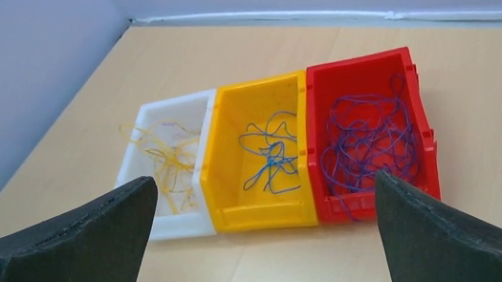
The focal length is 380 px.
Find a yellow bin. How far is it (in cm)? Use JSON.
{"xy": [238, 208], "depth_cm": 41.4}
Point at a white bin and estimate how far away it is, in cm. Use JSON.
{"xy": [189, 112], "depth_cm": 51.4}
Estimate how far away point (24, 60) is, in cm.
70.1
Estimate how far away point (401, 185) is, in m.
0.126
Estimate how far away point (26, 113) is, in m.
0.716
